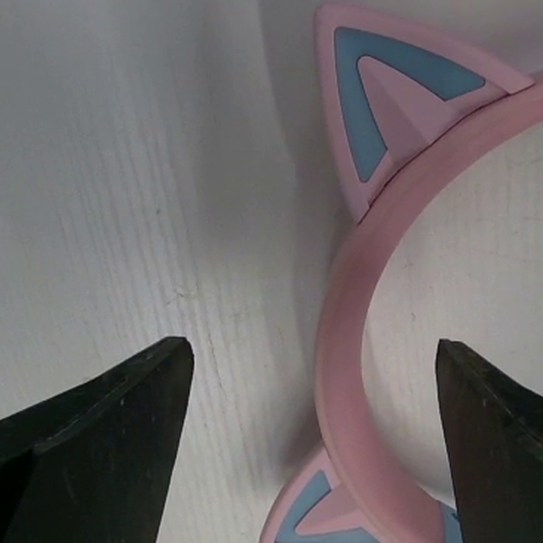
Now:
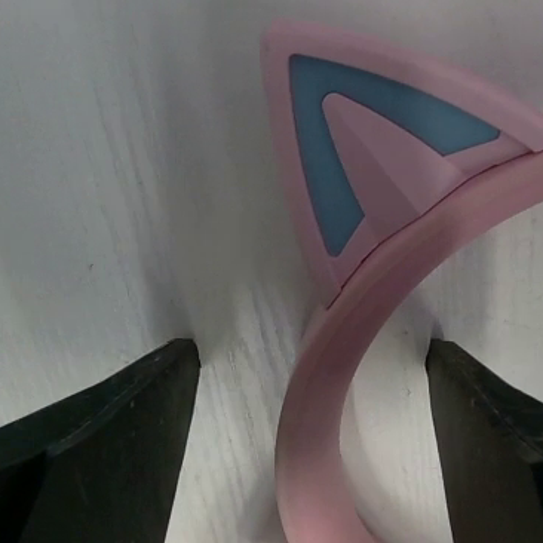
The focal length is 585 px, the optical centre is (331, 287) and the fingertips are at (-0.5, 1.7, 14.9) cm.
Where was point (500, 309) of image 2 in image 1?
[486, 242]
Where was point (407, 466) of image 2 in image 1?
[413, 386]
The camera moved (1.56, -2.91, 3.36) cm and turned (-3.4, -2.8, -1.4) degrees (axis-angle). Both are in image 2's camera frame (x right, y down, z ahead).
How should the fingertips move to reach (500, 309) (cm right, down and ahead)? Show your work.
In image 1: (486, 242)
Lens distortion: small
Corrected for the turn = (486, 242) rotated by (3.4, 2.8, 1.4) degrees = (520, 210)
Shift in y = 210 - 309 = -99 px
Pixels from centre = 210 - 287 = -77 px
Depth = (focal length · move down - pixels from centre · move ahead) / shift = (585 · (-2.91) - (-77) · 3.36) / (-99) = (-1702.35 - (-258.72)) / (-99) = -1443.63 / (-99) = 14.6 cm
Right of the camera = (x - centre x) · depth / focal length = (500 - 331) · 14.6 / 585 = 4.2 cm
Down from the camera = (y - centre y) · depth / focal length = (309 - 287) · 14.6 / 585 = 0.5 cm
From the fingertips = (right, down, depth) - fingertips = (4.2, 0.5, 14.6) - (-0.5, 1.7, 14.9) = (4.7, -1.2, -0.3) cm
If I closed now, would that point be between the fingertips? maybe
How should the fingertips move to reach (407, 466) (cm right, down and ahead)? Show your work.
In image 1: (413, 386)
Lens distortion: small
Corrected for the turn = (413, 386) rotated by (3.4, 2.8, 1.4) degrees = (440, 354)
Shift in y = 354 - 466 = -112 px
Pixels from centre = 354 - 287 = 67 px
Depth = (focal length · move down - pixels from centre · move ahead) / shift = (585 · (-2.91) - 67 · 3.36) / (-112) = (-1702.35 - 225.12) / (-112) = -1927.47 / (-112) = 17.2 cm
Right of the camera = (x - centre x) · depth / focal length = (407 - 331) · 17.2 / 585 = 2.2 cm
Down from the camera = (y - centre y) · depth / focal length = (466 - 287) · 17.2 / 585 = 5.3 cm
From the fingertips = (right, down, depth) - fingertips = (2.2, 5.3, 17.2) - (-0.5, 1.7, 14.9) = (2.7, 3.6, 2.3) cm
If I closed now, would that point be between the fingertips? no
